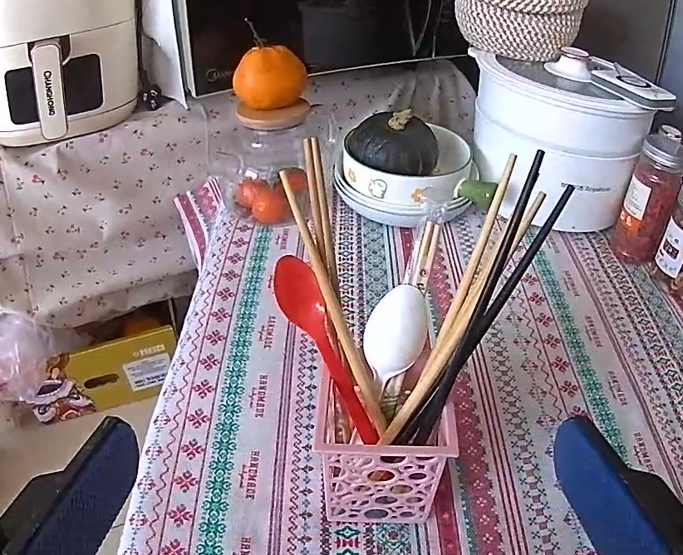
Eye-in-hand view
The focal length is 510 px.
Now determine: the air fryer seen at (51, 29) or the pink holder seen at (387, 482), which is farther from the camera?
(a) the air fryer
(b) the pink holder
a
What's the range from the camera to the point at (92, 176)?
(a) 334 mm
(b) 615 mm
b
From where this photo was taken, how far away is the point at (350, 273)?
(a) 525 mm
(b) 296 mm
a
Taking depth into account, what's the distance between the air fryer seen at (51, 29) and the striped cloth seen at (599, 336)?
(a) 341 mm
(b) 705 mm
(c) 1456 mm
b
how much further is the striped cloth seen at (599, 336) than the point at (273, 493) from the cam
(a) 248 mm
(b) 530 mm
(c) 116 mm
(d) 1131 mm
c
Determine the distance from the point at (92, 176) to the chopsticks seen at (483, 287).
(a) 294 mm
(b) 551 mm
(c) 1032 mm
(d) 157 mm
b
Which of the two, the chopsticks seen at (483, 287) or the point at (239, 369), is further from the camera?
(a) the point at (239, 369)
(b) the chopsticks seen at (483, 287)
a
how far away is the point at (217, 523) from the camera in this shot
(a) 214 mm
(b) 144 mm
(c) 470 mm
(d) 317 mm
d
